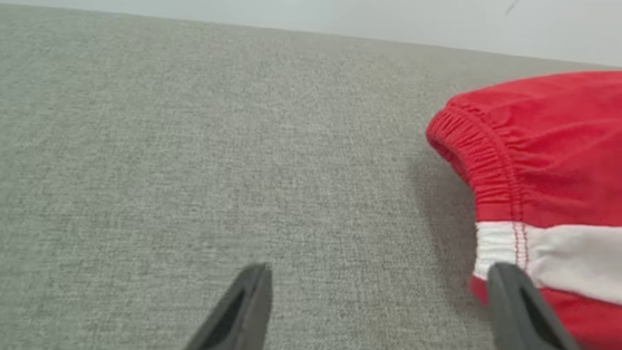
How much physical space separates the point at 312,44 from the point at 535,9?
34.4 centimetres

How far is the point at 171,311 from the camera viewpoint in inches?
6.65

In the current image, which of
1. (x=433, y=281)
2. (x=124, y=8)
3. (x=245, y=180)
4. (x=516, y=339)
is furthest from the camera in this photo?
(x=124, y=8)

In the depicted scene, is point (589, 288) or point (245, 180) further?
point (245, 180)

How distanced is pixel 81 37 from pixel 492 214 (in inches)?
10.40

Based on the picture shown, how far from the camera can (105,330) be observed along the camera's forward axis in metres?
0.163

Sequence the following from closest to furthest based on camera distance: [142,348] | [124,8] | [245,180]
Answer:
[142,348] < [245,180] < [124,8]

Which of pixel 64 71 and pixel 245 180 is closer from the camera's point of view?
pixel 245 180

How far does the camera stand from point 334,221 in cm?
20.7

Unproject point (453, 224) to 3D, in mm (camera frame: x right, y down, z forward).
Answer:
(55, 19, 209)

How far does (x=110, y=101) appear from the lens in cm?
26.5

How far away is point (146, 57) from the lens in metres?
0.315

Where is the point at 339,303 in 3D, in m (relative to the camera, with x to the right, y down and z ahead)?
(0.009, 0.042, 0.176)

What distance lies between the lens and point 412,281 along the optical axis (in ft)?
0.607

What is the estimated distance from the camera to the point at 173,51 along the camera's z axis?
32.5 cm

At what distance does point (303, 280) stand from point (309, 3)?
43.8cm

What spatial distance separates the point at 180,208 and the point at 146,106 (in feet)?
0.258

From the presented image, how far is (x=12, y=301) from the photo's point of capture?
16.8 centimetres

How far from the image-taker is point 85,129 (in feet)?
0.797

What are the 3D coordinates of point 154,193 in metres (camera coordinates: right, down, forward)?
(-0.058, 0.007, 0.211)

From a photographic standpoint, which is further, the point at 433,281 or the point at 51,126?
the point at 51,126

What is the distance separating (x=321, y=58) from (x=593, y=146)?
196 mm

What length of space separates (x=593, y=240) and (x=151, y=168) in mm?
164
